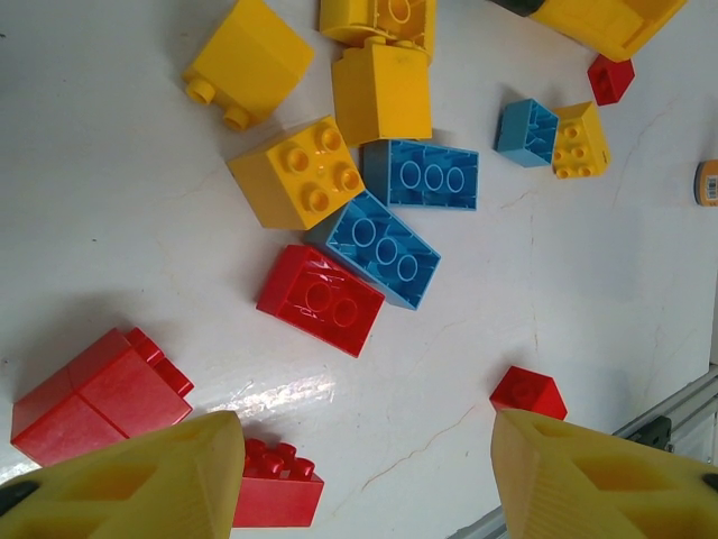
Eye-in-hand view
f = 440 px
- Turning the picture a quarter turn counterclockwise, is the blue lego at 530,126 then below or above the red lego at 312,294?
- Above
- In the horizontal range covered by the blue lego at 530,126 and the red lego at 312,294, is the blue lego at 530,126 at the right or left end?
- Right
- Suppose we store range-from-camera for the yellow brick at 252,62 and the blue lego at 530,126. Which gets the minimum of the two ranges, the blue lego at 530,126 or the yellow brick at 252,62?
- The yellow brick
